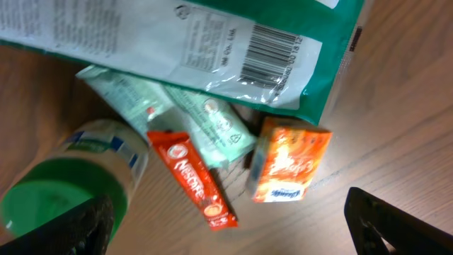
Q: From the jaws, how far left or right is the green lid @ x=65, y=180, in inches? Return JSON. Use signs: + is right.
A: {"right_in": -3.6}
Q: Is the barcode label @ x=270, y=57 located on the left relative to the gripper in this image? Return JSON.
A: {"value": false}
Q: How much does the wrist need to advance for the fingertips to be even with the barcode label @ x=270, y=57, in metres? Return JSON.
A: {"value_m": 0.084}
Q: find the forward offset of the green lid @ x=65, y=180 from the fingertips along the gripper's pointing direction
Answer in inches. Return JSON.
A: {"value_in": 1.3}
